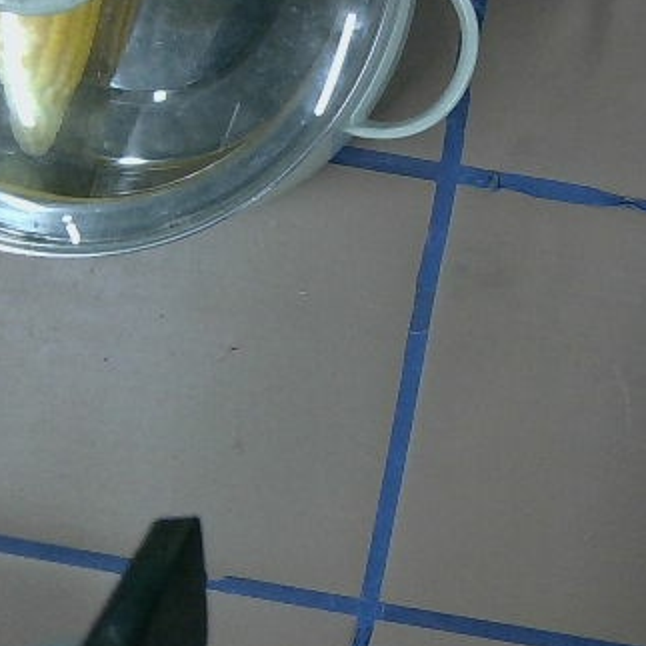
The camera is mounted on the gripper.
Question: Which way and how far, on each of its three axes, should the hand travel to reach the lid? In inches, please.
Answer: left: 6.2; up: 4.2; forward: 9.2

